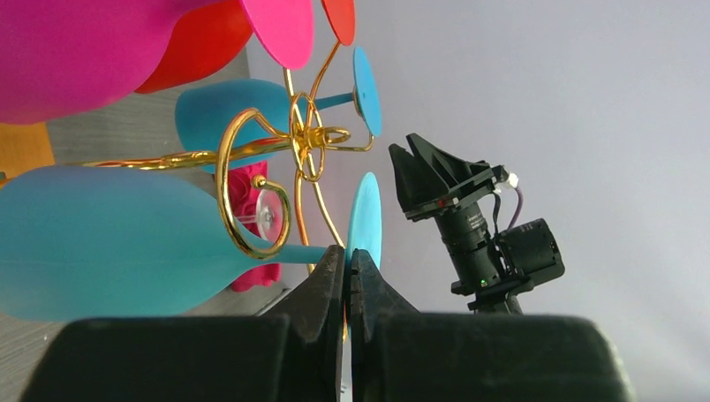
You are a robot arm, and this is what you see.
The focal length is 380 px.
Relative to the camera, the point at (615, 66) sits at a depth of 27.7 in.
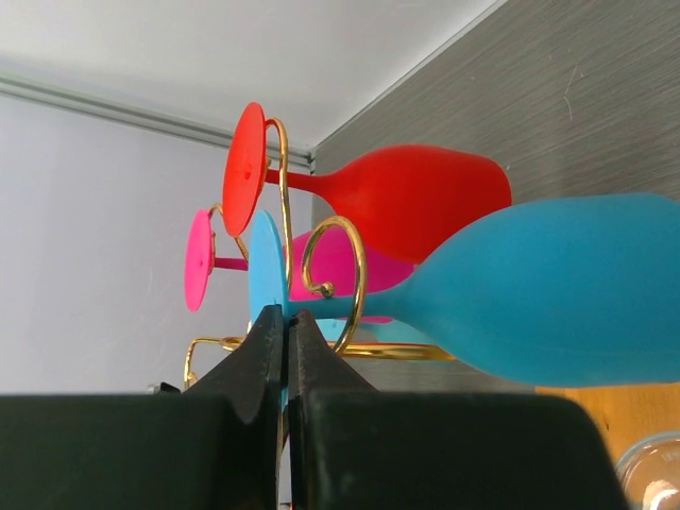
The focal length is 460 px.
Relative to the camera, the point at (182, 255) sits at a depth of 34.0 in.
